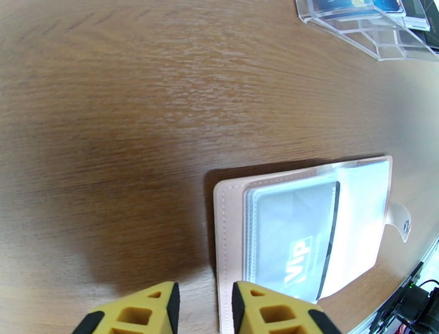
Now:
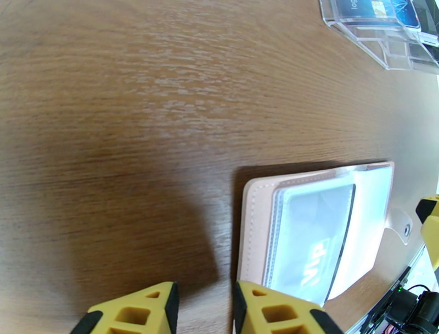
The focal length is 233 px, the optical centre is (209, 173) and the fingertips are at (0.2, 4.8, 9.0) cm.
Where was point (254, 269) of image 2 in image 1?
[232, 265]
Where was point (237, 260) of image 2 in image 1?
[215, 256]
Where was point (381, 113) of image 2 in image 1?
[373, 106]
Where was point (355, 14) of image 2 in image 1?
[333, 6]
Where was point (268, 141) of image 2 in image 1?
[239, 144]
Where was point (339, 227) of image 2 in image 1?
[323, 225]
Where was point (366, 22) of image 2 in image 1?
[345, 14]
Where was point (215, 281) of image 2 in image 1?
[196, 275]
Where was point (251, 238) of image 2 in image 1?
[225, 235]
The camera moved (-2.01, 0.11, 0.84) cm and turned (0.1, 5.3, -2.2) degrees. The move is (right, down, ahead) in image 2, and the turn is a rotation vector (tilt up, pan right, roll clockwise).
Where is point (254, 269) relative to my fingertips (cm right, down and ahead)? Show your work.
In image 1: (232, 265)
Lens distortion: small
Without the rotation = (232, 265) rotated by (-0.1, -5.3, 2.2) degrees = (207, 265)
Disparity in x = 207 − 254 = -47 px
Pixels from centre = 207 − 209 = -2 px
Depth = (focal length × move right − pixels from centre × move ahead) ÷ disparity = (233 × (-2.01) − (-2) × 0.84) ÷ (-47) = (-468.33 − (-1.68)) ÷ (-47) = -466.65 ÷ (-47) = 9.9 cm
Right of the camera ≈ 2.1 cm
Down from the camera ≈ 4.4 cm
From the fingertips = (right, down, depth) − fingertips = (2.1, 4.4, 9.9) − (0.2, 4.8, 9.0) = (1.9, -0.4, 0.9) cm
Between the fingers? maybe
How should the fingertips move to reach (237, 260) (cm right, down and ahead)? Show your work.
In image 1: (215, 256)
Lens distortion: small
Without the rotation = (215, 256) rotated by (-0.1, -5.3, 2.2) degrees = (190, 256)
Disparity in x = 190 − 237 = -47 px
Pixels from centre = 190 − 209 = -19 px
Depth = (focal length × move right − pixels from centre × move ahead) ÷ disparity = (233 × (-2.01) − (-19) × 0.84) ÷ (-47) = (-468.33 − (-15.96)) ÷ (-47) = -452.37 ÷ (-47) = 9.6 cm
Right of the camera ≈ 1.2 cm
Down from the camera ≈ 3.8 cm
From the fingertips = (right, down, depth) − fingertips = (1.2, 3.8, 9.6) − (0.2, 4.8, 9.0) = (1.0, -1.0, 0.6) cm
Between the fingers? maybe
